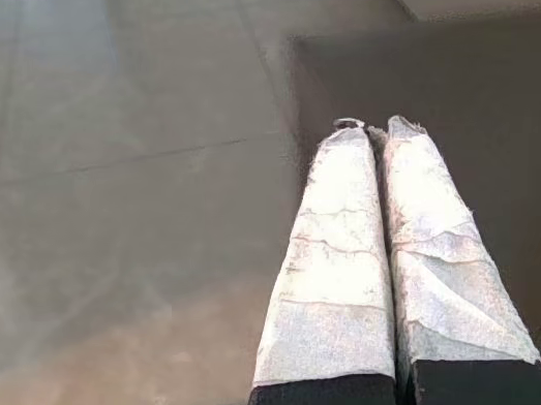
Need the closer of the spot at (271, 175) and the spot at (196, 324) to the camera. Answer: spot at (196, 324)
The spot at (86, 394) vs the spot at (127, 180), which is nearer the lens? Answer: spot at (86, 394)
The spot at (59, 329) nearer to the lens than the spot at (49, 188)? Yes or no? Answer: yes
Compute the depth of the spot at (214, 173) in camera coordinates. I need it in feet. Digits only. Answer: 4.2
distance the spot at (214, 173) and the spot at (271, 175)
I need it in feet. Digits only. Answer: 0.4
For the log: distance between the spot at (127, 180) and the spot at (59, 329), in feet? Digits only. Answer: 1.1
